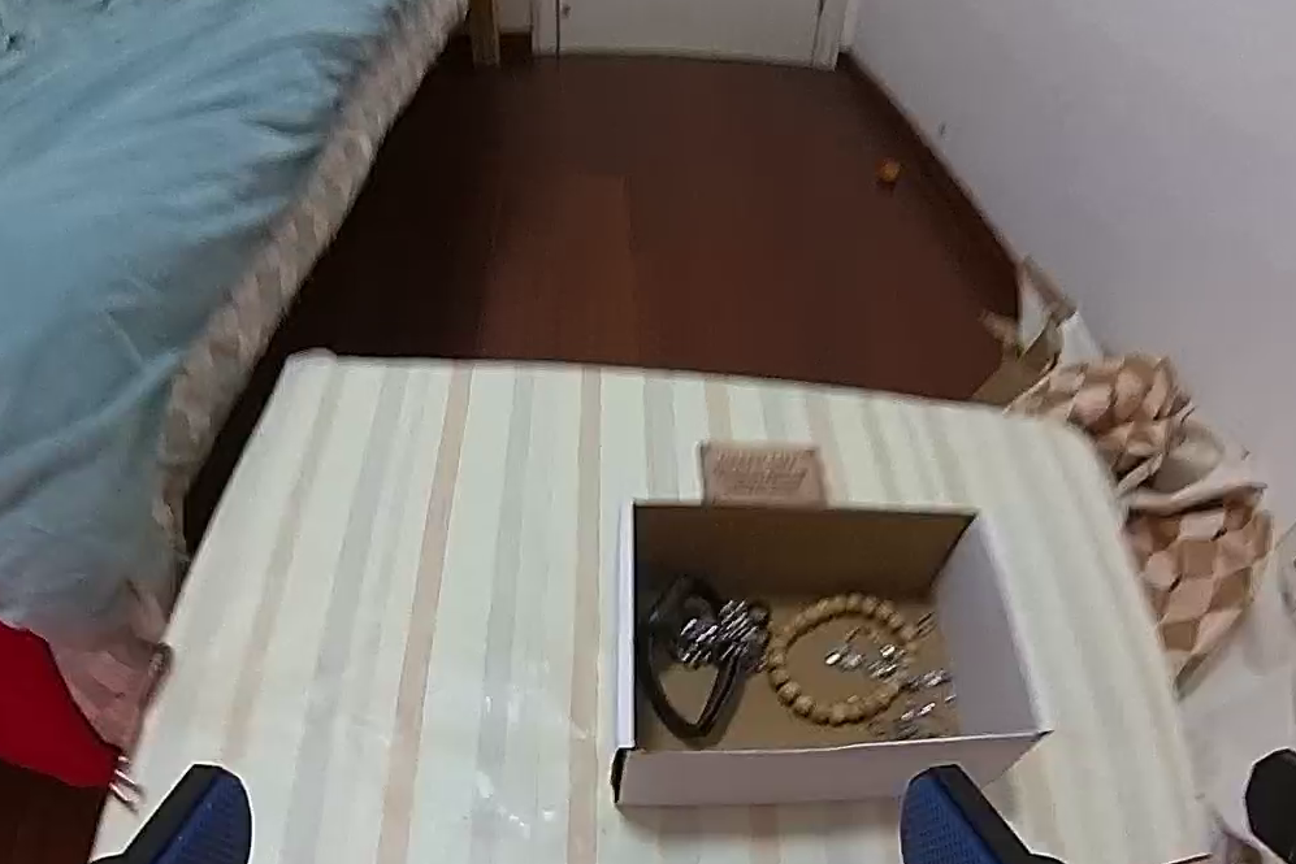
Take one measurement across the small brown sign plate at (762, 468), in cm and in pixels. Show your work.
Physical span ~ 7.5 cm
Opposite edges: (700, 472), (823, 475)
Span in the image = sqrt((823 - 700)**2 + (475 - 472)**2) = 123 px
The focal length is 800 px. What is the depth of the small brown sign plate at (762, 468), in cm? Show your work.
Distance = focal length * physical span / span in the image = 800 * 7.5 / 123 = 48.8 cm
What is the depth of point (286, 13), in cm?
70.5
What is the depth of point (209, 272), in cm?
50.0
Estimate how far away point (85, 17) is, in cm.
106.8
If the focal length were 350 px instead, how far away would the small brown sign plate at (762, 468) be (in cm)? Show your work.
Distance = focal length * physical span / span in the image = 350 * 7.5 / 123 = 21.3 cm
